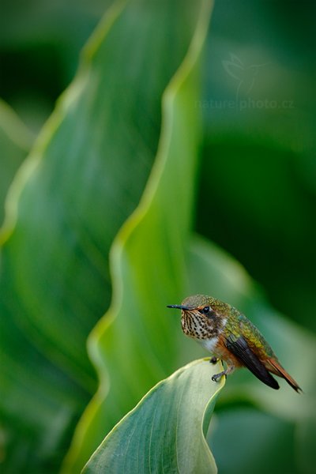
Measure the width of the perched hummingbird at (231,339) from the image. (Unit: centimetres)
3.0 centimetres
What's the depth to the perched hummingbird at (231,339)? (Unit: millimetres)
483 millimetres
